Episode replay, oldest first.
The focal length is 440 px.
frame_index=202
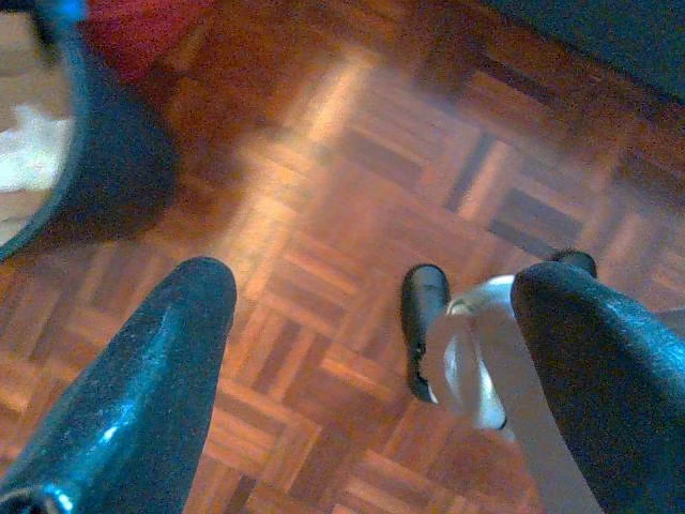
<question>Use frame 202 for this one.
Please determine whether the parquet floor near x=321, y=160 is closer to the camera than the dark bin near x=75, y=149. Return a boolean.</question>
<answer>false</answer>
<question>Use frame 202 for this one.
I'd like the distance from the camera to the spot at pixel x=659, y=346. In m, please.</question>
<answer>That's 0.064 metres.</answer>
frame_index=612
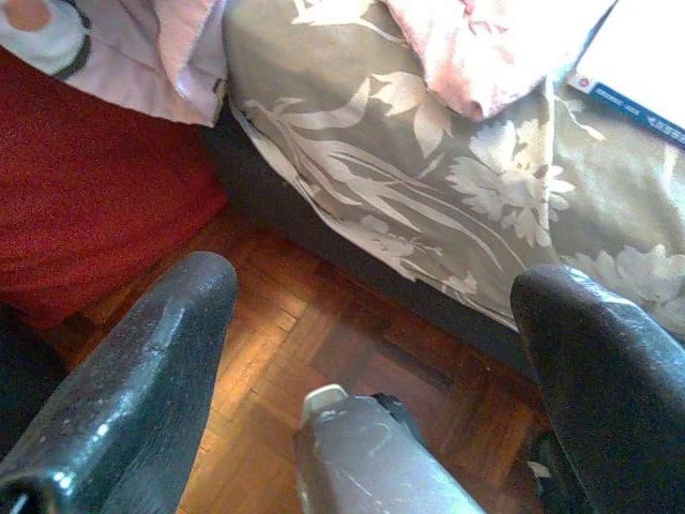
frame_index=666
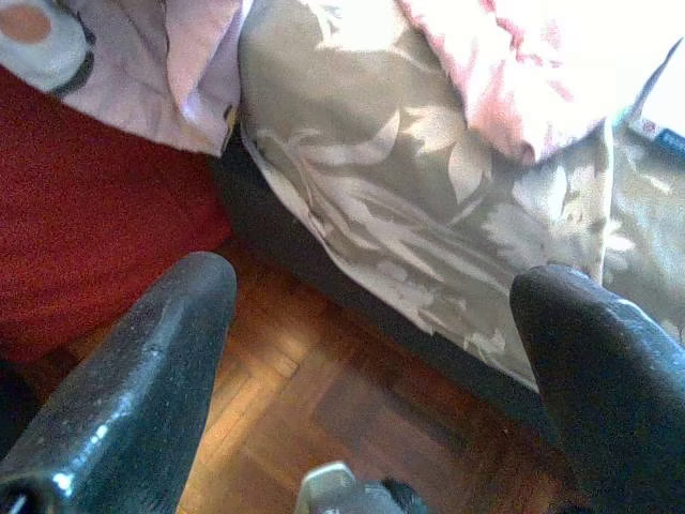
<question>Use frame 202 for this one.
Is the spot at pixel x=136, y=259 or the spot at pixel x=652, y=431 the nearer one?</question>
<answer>I'd say the spot at pixel x=652, y=431.</answer>
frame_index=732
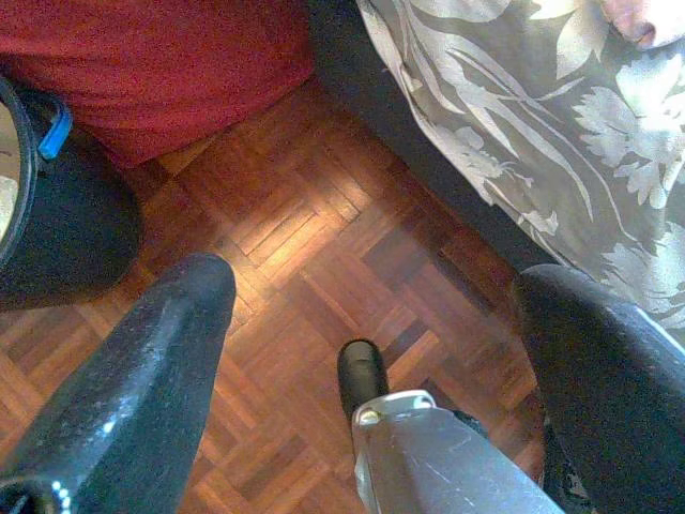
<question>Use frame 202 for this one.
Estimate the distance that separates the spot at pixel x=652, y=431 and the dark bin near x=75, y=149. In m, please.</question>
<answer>0.411 metres or so.</answer>
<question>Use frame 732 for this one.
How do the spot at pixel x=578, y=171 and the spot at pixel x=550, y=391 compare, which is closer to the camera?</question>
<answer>The spot at pixel x=550, y=391 is nearer the lens.</answer>
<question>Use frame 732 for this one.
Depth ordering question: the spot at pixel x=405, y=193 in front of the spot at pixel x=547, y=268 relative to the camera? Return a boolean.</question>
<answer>false</answer>
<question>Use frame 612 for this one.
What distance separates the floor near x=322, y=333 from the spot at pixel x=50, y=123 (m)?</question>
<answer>~0.436 metres</answer>
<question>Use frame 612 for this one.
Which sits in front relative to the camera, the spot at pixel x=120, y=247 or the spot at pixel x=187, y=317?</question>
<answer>Should be the spot at pixel x=187, y=317.</answer>
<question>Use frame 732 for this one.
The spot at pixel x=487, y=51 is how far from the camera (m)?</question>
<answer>0.323 metres or so.</answer>
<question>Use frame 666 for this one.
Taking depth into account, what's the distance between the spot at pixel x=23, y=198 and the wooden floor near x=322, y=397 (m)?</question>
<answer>They're about 0.422 metres apart.</answer>
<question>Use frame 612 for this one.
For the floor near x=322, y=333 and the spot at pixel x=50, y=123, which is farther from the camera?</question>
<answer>Probably the floor near x=322, y=333.</answer>
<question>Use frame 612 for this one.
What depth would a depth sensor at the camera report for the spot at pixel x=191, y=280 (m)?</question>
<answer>It's about 0.081 metres away.</answer>
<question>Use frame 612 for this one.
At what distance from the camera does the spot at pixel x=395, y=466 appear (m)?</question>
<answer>About 0.183 metres from the camera.</answer>
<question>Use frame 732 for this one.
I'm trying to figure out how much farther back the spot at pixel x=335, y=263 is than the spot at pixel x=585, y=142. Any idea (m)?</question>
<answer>Just about 0.344 metres.</answer>
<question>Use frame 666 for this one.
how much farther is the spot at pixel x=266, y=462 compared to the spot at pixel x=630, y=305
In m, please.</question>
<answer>Approximately 0.492 metres.</answer>
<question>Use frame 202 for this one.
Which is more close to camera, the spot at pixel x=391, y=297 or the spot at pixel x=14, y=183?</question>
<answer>That would be the spot at pixel x=14, y=183.</answer>
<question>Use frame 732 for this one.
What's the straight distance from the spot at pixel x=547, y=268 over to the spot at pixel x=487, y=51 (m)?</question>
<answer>0.285 metres</answer>
